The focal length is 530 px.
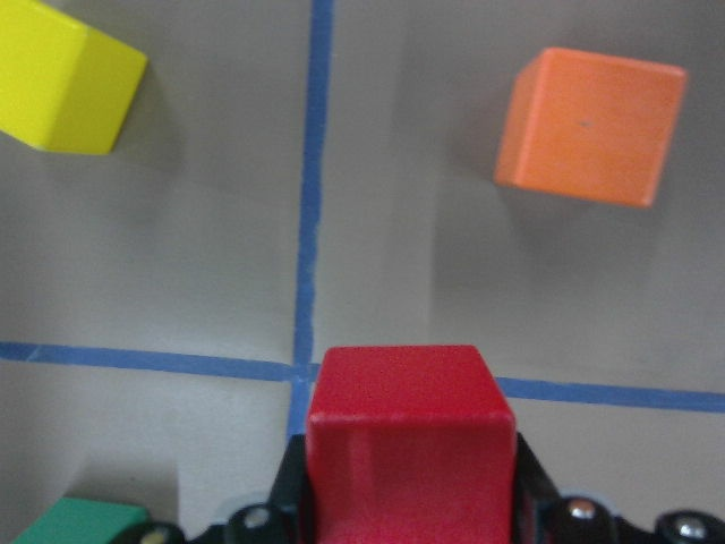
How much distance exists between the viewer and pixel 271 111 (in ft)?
0.782

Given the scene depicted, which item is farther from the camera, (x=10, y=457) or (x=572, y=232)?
(x=10, y=457)

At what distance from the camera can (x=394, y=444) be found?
125 millimetres

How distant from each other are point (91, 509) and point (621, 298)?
0.931ft

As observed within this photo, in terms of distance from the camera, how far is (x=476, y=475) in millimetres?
125

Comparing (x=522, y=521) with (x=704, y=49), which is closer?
(x=522, y=521)

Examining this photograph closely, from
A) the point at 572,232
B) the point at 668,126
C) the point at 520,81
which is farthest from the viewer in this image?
the point at 572,232

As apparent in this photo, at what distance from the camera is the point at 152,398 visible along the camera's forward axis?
0.879ft

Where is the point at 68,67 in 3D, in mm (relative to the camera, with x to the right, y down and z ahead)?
(-109, -75, 193)

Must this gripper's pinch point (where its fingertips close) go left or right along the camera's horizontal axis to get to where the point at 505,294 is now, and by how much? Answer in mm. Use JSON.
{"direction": "right", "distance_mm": 54}

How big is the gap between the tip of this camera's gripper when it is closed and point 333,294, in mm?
106

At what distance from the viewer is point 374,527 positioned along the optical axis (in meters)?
0.106

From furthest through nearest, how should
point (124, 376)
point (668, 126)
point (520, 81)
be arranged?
point (124, 376), point (520, 81), point (668, 126)

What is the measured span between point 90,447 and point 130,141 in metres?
0.160

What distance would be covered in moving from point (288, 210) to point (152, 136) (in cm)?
7.1

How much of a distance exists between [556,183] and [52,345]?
9.83 inches

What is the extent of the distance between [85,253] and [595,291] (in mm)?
243

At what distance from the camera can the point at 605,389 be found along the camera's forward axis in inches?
9.86

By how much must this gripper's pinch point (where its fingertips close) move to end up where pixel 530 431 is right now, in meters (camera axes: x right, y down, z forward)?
(0.069, 0.020, 0.097)

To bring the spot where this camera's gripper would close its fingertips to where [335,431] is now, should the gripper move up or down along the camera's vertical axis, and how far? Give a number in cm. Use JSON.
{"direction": "up", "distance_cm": 2.0}

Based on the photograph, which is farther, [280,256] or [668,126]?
[280,256]

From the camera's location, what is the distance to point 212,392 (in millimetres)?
265

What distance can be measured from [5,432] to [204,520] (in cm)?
11.6

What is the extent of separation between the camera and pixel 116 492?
0.916ft

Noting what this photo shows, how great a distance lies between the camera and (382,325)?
253 millimetres

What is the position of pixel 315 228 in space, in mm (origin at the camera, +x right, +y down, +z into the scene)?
(-23, -20, 247)

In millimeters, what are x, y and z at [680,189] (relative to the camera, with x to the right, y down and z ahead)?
(139, -36, 232)
